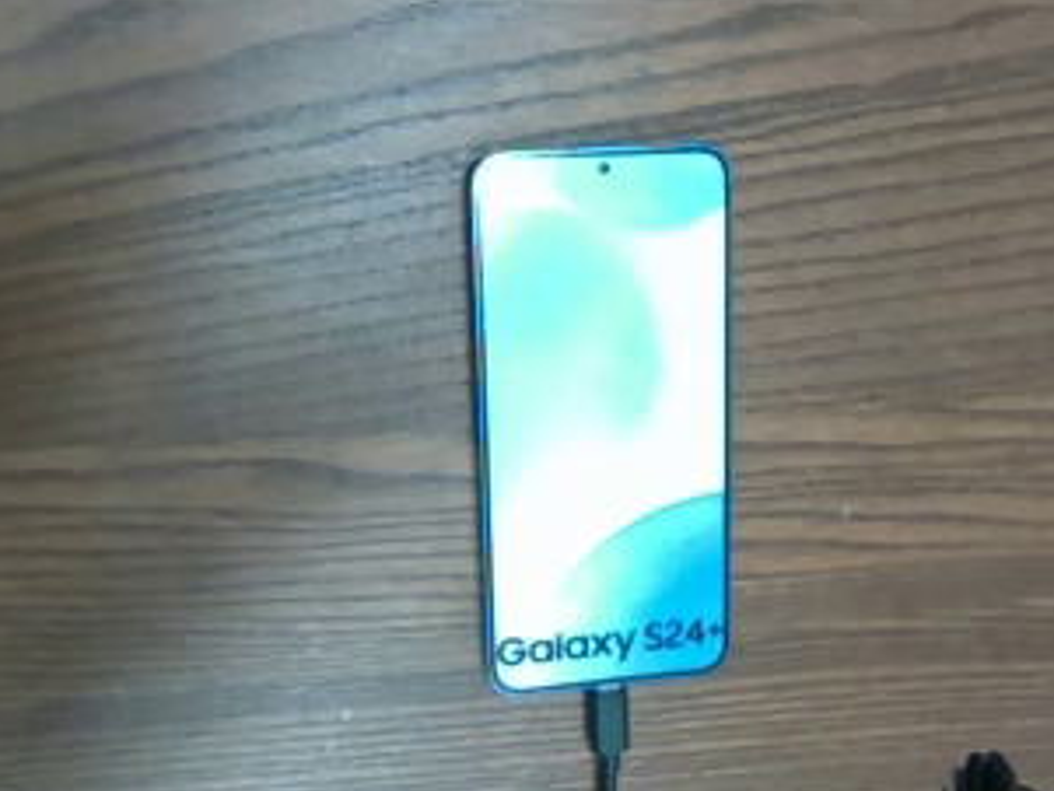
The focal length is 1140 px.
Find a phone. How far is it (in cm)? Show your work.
Location: (600, 218)
Opposite edges: (597, 148), (612, 679)
Apparent size = sqrt((612 - 597)**2 + (679 - 148)**2) = 531 px
Physical size ~ 15.6 cm
Depth = focal length * physical size / apparent size = 1140 * 15.6 / 531 = 33.5 cm
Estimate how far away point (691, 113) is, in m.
0.328
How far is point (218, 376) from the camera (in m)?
0.317
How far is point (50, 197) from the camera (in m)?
0.301
